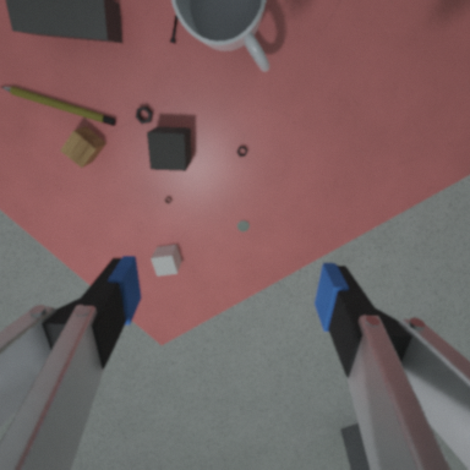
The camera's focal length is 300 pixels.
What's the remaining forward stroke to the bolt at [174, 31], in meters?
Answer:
0.297 meters
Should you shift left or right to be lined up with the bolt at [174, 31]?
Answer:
left
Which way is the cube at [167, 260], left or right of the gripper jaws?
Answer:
left
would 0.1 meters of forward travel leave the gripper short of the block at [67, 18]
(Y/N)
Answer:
Y
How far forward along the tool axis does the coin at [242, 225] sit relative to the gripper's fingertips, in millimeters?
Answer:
300 millimeters
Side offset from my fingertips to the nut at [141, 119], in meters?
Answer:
left by 0.119 meters
